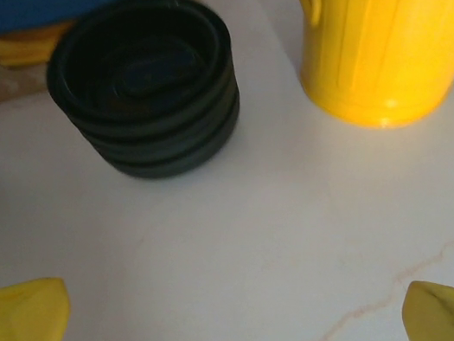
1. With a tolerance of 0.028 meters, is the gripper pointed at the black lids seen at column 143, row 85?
No
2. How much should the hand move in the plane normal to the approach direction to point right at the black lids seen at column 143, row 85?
Left 48 millimeters and up 35 millimeters
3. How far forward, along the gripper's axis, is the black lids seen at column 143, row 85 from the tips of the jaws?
108 millimeters
